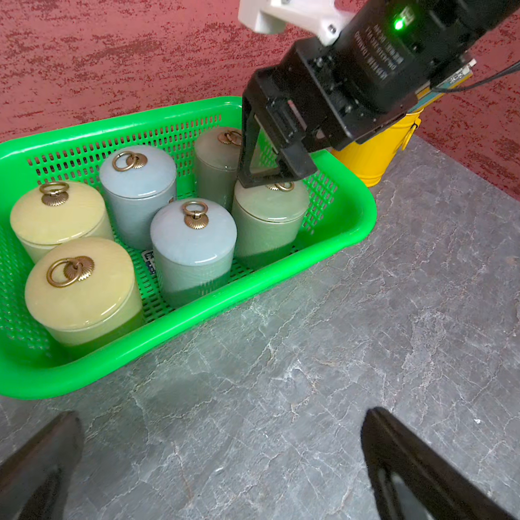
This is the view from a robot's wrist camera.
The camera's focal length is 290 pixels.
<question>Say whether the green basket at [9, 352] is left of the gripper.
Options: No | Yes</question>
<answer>Yes</answer>
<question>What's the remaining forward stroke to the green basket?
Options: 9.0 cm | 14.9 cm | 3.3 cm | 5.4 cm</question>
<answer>9.0 cm</answer>
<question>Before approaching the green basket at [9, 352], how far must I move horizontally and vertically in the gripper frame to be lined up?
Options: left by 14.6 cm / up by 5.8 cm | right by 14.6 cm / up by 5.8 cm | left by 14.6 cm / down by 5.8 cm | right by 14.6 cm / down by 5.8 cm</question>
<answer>left by 14.6 cm / down by 5.8 cm</answer>
